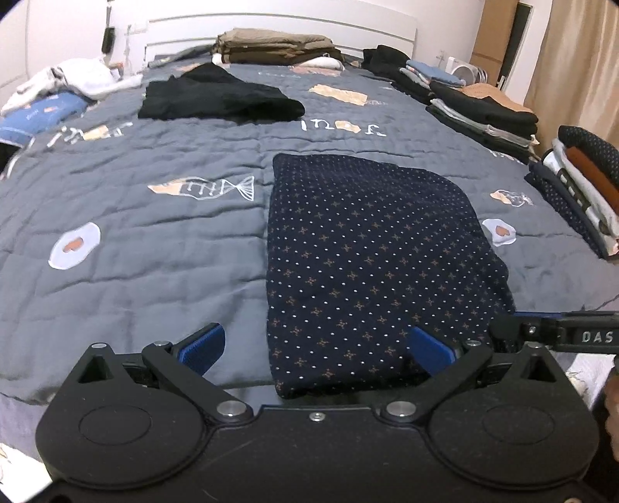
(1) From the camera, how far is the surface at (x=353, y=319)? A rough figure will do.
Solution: I'd say 0.17 m.
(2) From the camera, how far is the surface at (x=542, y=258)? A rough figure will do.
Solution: I'd say 0.34 m.
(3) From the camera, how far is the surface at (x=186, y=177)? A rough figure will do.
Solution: I'd say 0.34 m.
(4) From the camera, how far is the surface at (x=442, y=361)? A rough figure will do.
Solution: I'd say 0.10 m.
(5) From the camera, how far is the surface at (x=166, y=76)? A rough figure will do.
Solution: I'd say 0.88 m.
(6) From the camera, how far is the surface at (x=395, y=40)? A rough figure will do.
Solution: I'd say 1.48 m.
